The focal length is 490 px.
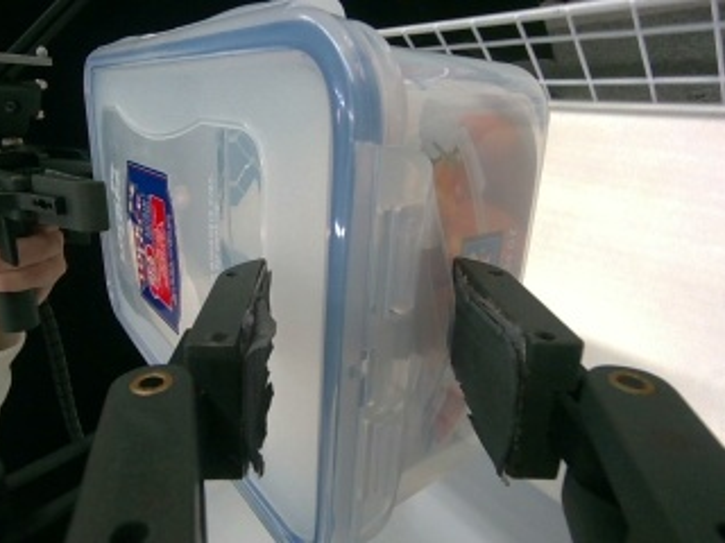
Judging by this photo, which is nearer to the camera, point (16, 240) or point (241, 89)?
point (241, 89)

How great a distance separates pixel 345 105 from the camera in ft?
0.265

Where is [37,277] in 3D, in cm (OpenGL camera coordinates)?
(-20.2, -0.4, -28.7)

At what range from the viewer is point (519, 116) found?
0.436ft

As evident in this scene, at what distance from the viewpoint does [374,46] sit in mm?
83

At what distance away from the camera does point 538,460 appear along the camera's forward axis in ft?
0.262

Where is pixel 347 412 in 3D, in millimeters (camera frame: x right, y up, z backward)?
(-3, -27, -94)

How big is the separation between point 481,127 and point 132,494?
10.1 cm

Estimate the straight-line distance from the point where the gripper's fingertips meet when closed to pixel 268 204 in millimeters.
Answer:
33

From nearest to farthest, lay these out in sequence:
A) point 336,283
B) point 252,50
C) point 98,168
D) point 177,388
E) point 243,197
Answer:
1. point 177,388
2. point 336,283
3. point 252,50
4. point 243,197
5. point 98,168

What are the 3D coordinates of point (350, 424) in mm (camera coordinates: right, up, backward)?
(-3, -29, -95)

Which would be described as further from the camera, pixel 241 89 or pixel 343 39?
pixel 241 89

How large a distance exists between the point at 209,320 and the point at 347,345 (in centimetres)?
2.5

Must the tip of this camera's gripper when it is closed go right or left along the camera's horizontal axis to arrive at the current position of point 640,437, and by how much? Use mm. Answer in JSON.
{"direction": "right", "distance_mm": 34}

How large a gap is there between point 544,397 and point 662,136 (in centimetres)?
18.6

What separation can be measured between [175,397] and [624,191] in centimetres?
22.0

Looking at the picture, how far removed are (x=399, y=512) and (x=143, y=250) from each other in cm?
28.9

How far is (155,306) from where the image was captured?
0.222 m

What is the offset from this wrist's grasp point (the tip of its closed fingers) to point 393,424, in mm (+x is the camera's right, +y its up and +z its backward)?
(8, -26, 6)

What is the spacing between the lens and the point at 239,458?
7.5cm

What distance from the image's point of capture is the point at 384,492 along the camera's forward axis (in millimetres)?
113

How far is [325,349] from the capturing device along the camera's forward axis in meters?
0.092

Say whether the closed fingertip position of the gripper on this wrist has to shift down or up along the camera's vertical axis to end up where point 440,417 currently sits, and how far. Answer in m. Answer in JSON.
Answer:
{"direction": "down", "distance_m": 0.032}

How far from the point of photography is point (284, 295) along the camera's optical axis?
113 millimetres

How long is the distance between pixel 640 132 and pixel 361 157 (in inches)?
7.48

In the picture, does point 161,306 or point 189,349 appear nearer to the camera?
point 189,349

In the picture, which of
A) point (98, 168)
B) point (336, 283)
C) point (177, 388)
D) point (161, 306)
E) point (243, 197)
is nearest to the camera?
point (177, 388)
